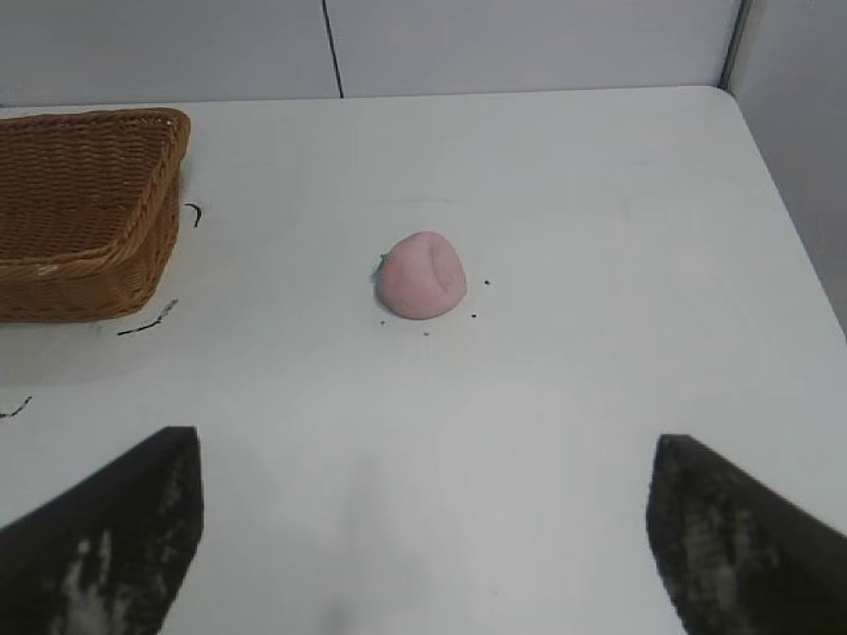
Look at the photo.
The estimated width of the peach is 68 mm.
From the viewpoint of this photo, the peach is 470 mm away.
